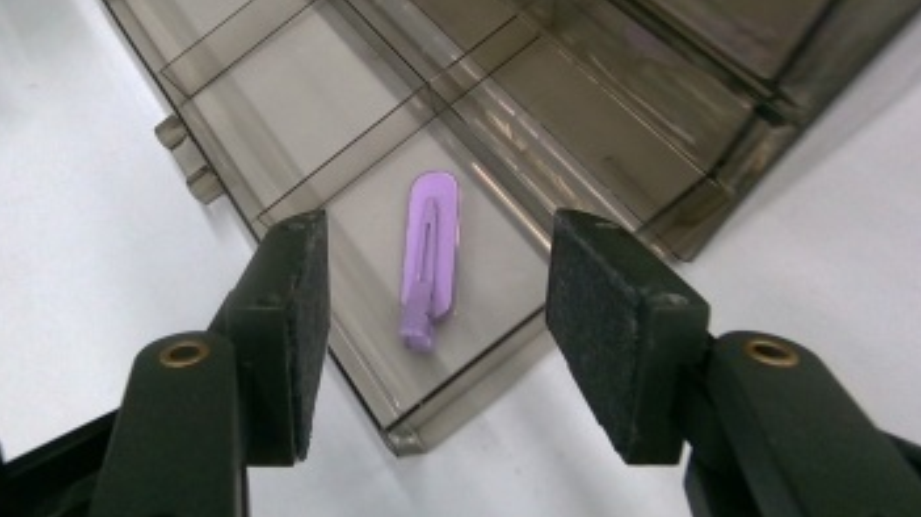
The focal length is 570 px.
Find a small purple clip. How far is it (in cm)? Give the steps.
Pixel: (426, 255)
Endpoints: (423, 350), (436, 172)
Span in the image = sqrt((436 - 423)^2 + (350 - 172)^2) = 178 px
True span: about 5.3 cm
Depth = focal length * true span / span in the image = 570 * 5.3 / 178 = 17.0 cm
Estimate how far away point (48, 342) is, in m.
0.187
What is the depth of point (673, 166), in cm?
16.2
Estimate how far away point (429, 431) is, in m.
0.152
